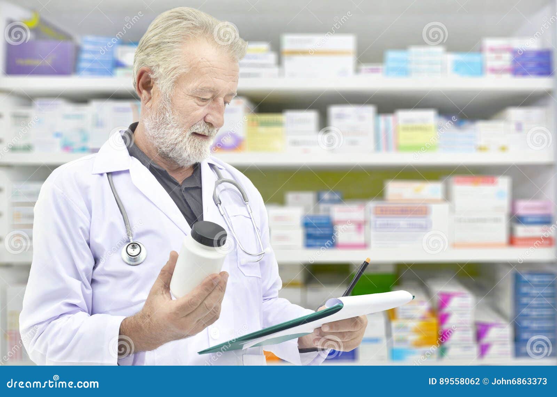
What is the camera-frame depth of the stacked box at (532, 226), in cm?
199.0
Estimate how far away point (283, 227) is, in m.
1.960
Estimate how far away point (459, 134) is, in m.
1.985
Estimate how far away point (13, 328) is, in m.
1.964
